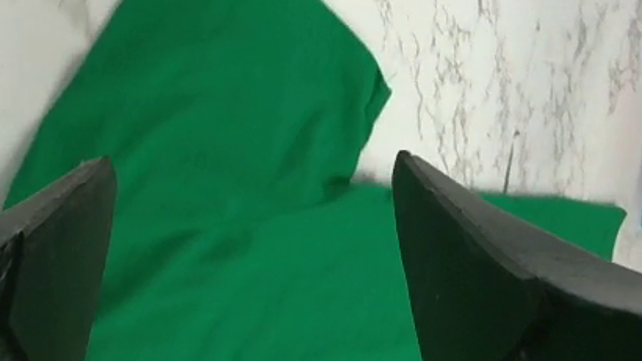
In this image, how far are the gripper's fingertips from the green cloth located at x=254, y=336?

Around 218 mm, I'd say.

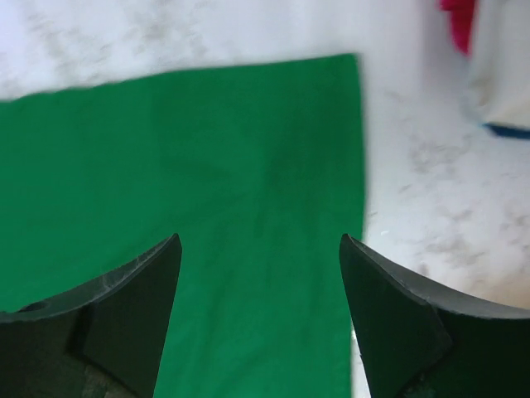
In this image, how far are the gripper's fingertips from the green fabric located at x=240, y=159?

Around 106 mm, I'd say.

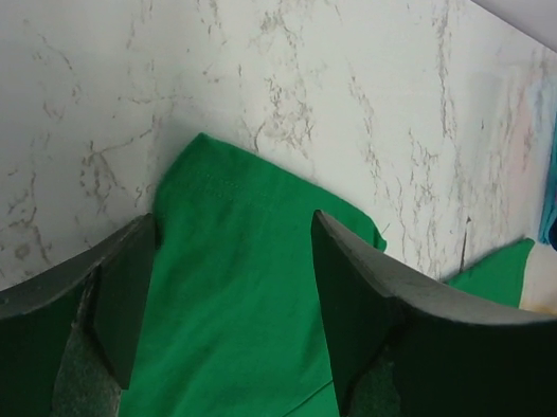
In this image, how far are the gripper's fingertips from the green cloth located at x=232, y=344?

Around 71 mm, I'd say.

